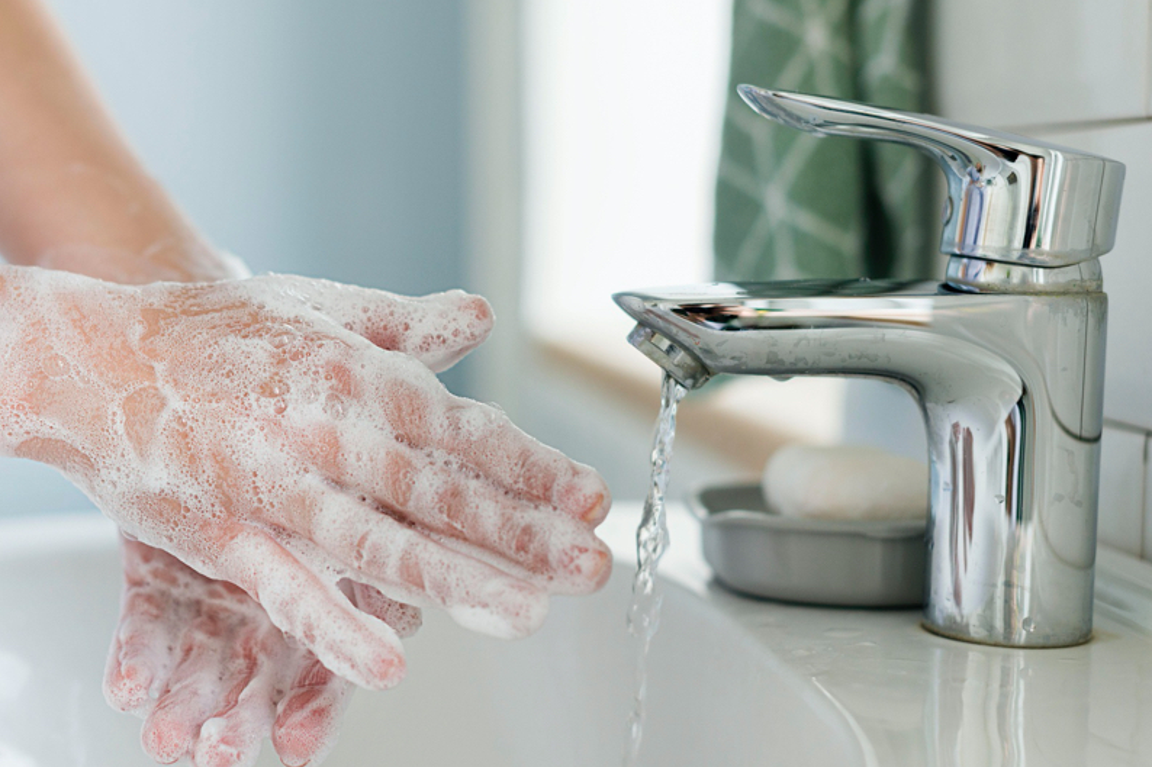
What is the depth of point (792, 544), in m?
0.47
